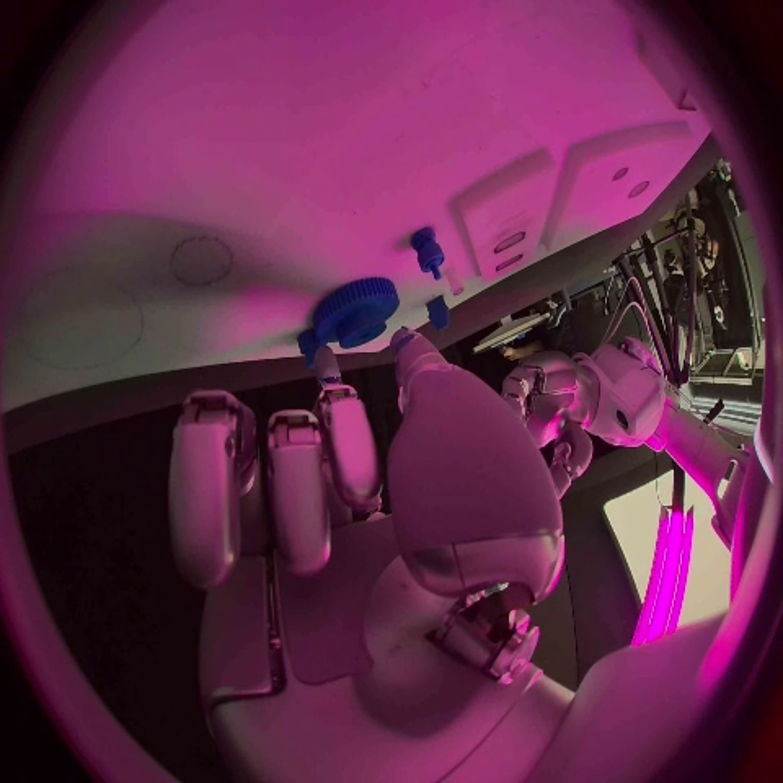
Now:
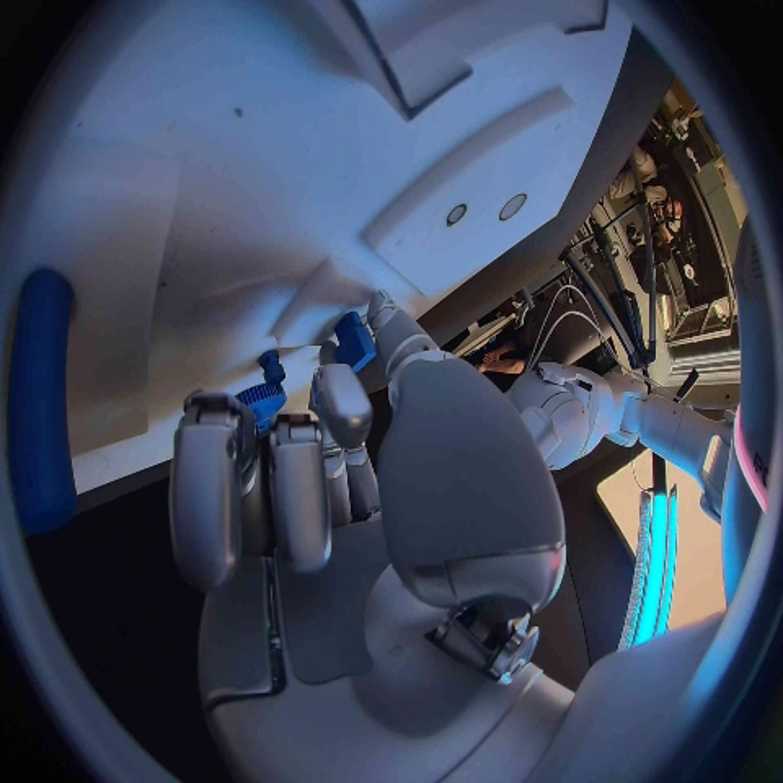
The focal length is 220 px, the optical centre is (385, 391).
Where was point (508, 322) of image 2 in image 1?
[540, 320]
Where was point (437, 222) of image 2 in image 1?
[609, 173]
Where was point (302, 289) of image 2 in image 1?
[516, 165]
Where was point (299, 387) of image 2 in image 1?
hidden
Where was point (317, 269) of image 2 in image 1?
[537, 154]
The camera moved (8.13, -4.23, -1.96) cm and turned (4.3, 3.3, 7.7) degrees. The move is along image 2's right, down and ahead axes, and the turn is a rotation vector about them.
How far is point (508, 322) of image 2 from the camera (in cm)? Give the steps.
Same point in image 1: (540, 320)
Lens distortion: too large to triangulate
Depth ≈ 127.0 cm
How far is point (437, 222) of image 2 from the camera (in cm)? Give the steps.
Same point in image 1: (609, 173)
Lens distortion: too large to triangulate
Depth ≈ 9.3 cm
